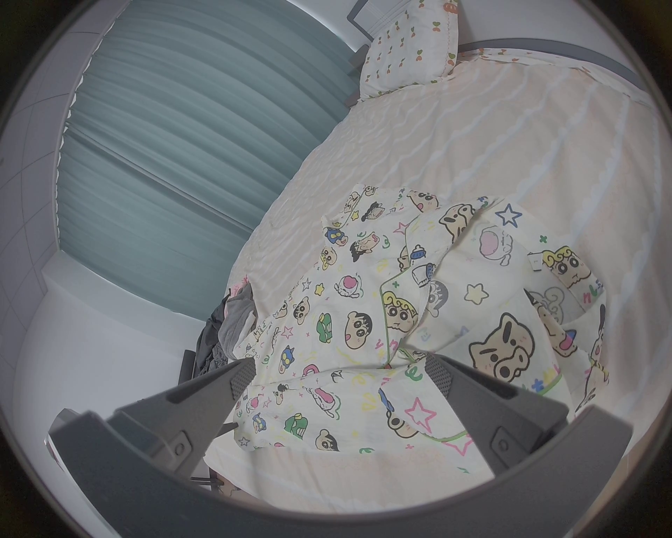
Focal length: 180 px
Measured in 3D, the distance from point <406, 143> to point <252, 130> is 1318 millimeters.
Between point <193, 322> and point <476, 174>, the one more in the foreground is point <476, 174>.
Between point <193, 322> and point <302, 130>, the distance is 2578 millimeters.
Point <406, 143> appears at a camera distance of 328 millimeters.
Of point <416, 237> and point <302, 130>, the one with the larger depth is point <302, 130>.
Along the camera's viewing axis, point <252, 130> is 1076 millimeters out.
